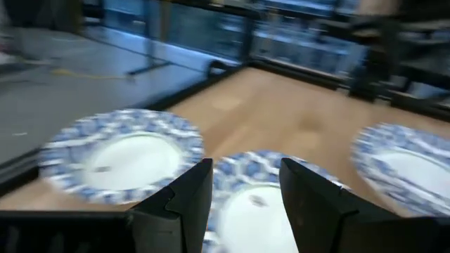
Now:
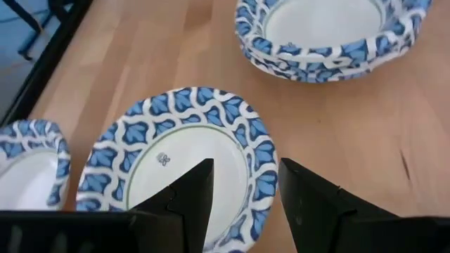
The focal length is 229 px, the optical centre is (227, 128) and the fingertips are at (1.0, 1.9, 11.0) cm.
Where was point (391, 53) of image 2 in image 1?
out of view
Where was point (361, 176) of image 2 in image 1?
out of view
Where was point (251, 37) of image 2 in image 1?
[375, 158]
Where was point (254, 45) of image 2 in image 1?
[375, 164]
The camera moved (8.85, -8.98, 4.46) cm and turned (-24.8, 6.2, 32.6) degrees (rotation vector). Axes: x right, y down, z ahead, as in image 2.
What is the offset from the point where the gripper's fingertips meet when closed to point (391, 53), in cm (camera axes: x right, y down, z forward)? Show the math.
Same point in image 1: out of view, so can't triangulate
Estimated depth ≈ 20.0 cm
Right of the camera ≈ 14.6 cm
Down from the camera ≈ -6.7 cm
Offset = (right, down, depth) - fingertips = (14.6, -6.7, 20.0) - (1.0, 1.9, 11.0) = (13.6, -8.6, 9.0) cm
If I closed now, would that point be between the fingertips? no
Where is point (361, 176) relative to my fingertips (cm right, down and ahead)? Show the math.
Same point in image 1: out of view, so can't triangulate
Estimated depth ≈ 19.7 cm
Right of the camera ≈ 11.7 cm
Down from the camera ≈ 4.1 cm
Offset = (right, down, depth) - fingertips = (11.7, 4.1, 19.7) - (1.0, 1.9, 11.0) = (10.7, 2.2, 8.7) cm
If I closed now, would that point be between the fingertips? no
